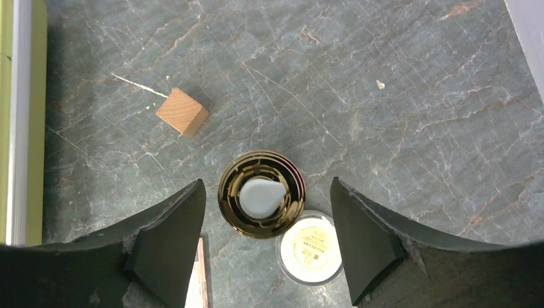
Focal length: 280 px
**What's the depth to the spot at [485, 190]?**
Roughly 263 mm.

**What's the depth to the spot at [92, 101]?**
Roughly 268 mm.

**What's the depth to the spot at [256, 179]?**
Roughly 110 mm.

**What's the depth to the spot at [117, 34]?**
Roughly 273 mm.

**What's the depth to the spot at [137, 84]?**
Roughly 269 mm.

